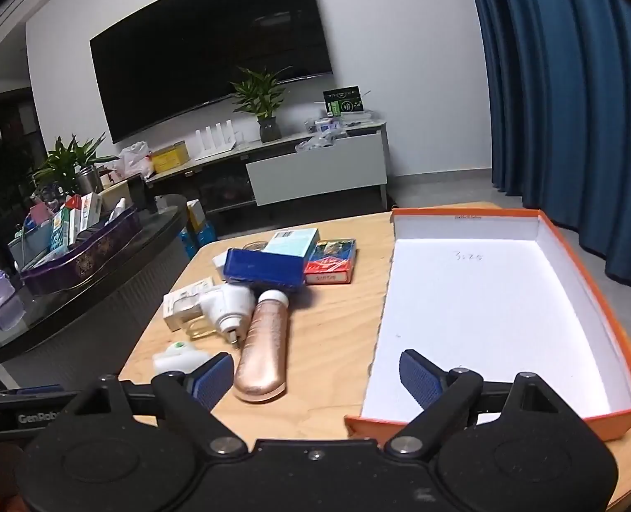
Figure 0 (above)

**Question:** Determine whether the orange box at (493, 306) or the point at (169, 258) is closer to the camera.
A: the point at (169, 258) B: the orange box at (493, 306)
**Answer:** B

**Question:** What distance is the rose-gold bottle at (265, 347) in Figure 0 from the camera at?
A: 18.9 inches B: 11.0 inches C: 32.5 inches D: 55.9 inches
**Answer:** B

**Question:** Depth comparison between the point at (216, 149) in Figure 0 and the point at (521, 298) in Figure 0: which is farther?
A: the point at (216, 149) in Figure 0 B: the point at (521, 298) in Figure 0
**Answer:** A

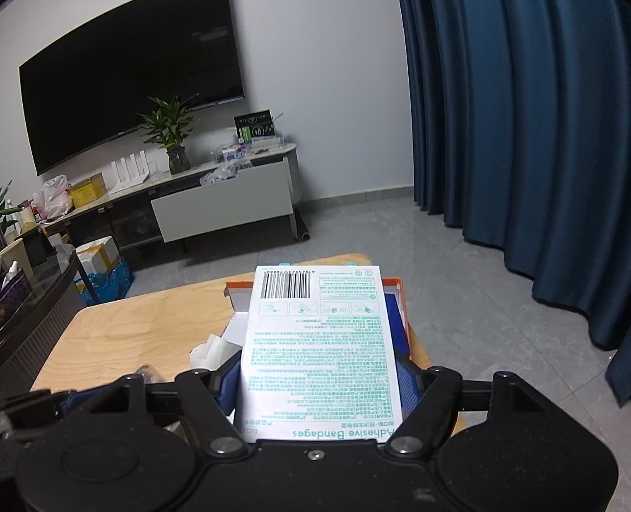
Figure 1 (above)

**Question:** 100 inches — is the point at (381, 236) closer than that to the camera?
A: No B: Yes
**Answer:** B

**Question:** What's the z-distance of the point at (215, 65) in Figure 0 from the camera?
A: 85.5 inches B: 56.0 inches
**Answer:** B

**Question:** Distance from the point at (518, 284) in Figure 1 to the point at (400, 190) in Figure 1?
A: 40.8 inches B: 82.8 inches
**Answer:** A

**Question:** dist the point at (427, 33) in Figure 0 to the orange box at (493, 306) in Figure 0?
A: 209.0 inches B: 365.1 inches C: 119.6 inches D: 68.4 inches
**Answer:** D

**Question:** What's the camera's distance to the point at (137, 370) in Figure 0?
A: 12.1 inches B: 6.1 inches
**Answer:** A

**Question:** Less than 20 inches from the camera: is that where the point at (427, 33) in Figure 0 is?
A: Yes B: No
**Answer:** B

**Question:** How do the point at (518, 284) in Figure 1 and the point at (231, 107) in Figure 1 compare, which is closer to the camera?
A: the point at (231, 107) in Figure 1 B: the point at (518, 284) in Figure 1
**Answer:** B

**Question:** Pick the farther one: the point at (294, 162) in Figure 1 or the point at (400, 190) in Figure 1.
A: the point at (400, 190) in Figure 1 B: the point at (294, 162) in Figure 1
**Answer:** A

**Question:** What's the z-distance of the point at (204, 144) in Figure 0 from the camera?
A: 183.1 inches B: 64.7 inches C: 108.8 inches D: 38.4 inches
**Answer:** B

